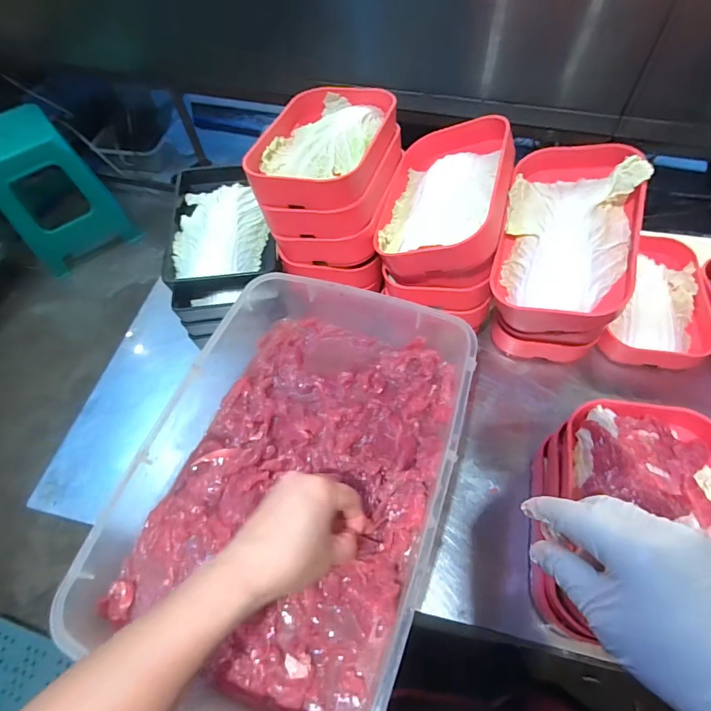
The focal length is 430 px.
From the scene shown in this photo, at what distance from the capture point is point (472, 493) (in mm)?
457

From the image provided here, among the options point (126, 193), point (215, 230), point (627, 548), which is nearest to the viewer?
point (627, 548)

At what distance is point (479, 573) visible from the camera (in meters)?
0.42

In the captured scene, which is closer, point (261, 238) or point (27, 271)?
point (261, 238)

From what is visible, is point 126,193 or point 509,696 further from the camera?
point 126,193

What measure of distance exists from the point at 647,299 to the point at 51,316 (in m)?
1.81

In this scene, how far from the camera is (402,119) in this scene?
131.3 centimetres

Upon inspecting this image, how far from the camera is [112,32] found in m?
1.60

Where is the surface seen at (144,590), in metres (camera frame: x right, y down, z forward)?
(-0.180, 0.201, 0.368)

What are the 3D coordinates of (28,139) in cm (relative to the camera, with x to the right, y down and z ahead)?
(-106.3, -70.1, 140.3)

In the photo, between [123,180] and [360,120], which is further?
[123,180]

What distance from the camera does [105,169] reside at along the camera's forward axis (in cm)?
188.9

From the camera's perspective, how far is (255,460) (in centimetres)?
41.7

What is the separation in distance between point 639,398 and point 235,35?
2.10 m

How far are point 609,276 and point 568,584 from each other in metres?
0.28

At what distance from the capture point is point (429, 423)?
0.44 m

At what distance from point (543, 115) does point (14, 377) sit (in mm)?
1832

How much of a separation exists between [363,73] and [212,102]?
717mm

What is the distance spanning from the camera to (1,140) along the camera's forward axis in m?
1.41

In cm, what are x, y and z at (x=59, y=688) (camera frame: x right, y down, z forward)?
(-16.2, 18.2, 23.6)

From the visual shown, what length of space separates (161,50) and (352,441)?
6.533 ft

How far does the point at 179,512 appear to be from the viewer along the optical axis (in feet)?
1.29

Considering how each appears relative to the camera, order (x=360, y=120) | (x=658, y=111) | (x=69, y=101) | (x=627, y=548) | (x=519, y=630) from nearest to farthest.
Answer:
(x=627, y=548), (x=519, y=630), (x=360, y=120), (x=658, y=111), (x=69, y=101)
